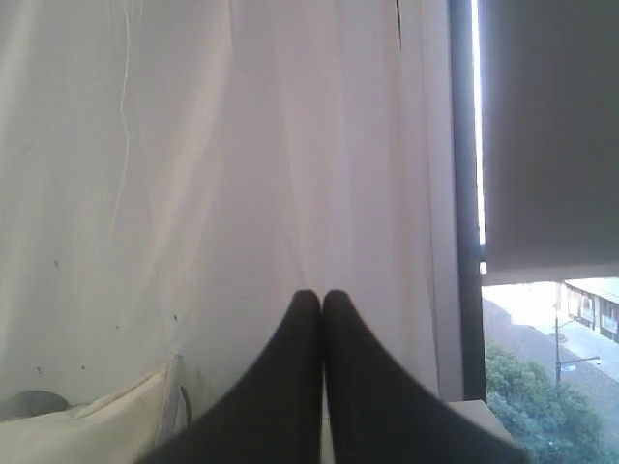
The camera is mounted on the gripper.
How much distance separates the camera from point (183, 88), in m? 0.657 metres
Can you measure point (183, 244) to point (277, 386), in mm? 653 millimetres
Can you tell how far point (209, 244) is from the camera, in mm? 704 millimetres
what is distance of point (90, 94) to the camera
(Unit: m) 0.656 metres
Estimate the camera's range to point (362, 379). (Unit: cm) 7.8 centimetres
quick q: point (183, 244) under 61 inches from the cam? Yes
